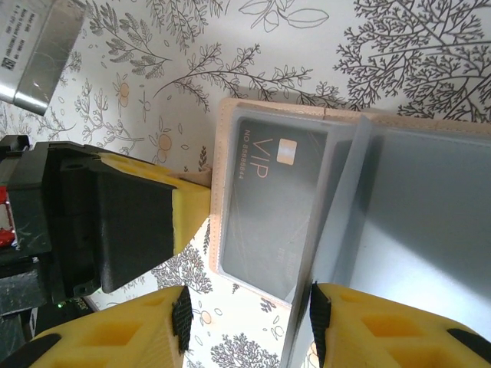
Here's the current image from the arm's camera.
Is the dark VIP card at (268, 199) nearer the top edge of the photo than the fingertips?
Yes.
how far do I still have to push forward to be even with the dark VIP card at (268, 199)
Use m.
0.062 m.
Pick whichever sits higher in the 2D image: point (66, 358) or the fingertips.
The fingertips.
